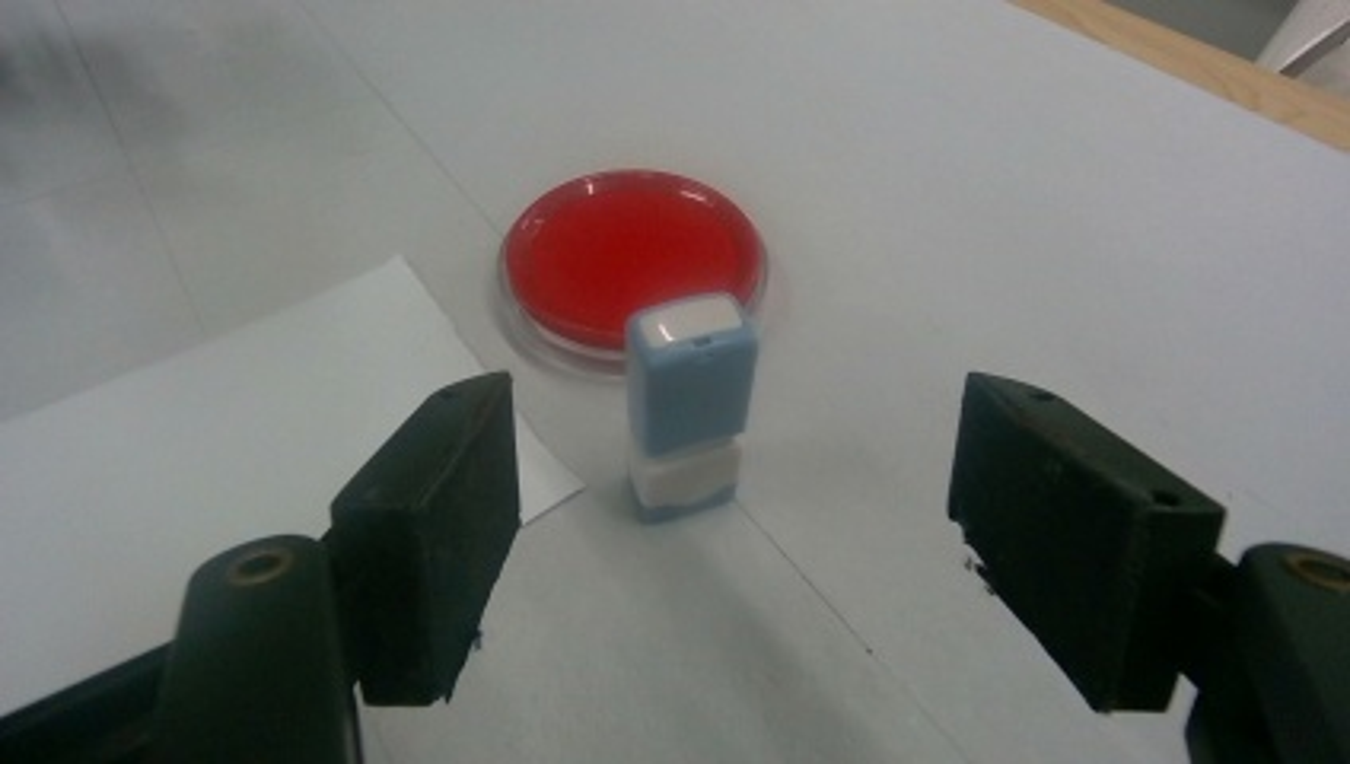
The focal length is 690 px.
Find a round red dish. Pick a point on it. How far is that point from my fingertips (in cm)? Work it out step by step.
Where the fingertips would meet: pixel (728, 421), depth ≈ 11.2 cm
Round red dish: pixel (632, 240), depth ≈ 21.2 cm
Forward = object depth - fingertip depth = 21.2 - 11.2 = 10.0 cm
Right of the fingertips ≈ -2.2 cm
Down from the fingertips ≈ -5.0 cm
Straight-line distance = sqrt(forward^2 + right^2 + down^2) = sqrt(10.0^2 + (-2.2)^2 + (-5.0)^2) = 11.4 cm
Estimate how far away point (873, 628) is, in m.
0.153
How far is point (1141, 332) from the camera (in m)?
0.212
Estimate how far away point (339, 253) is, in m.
0.223
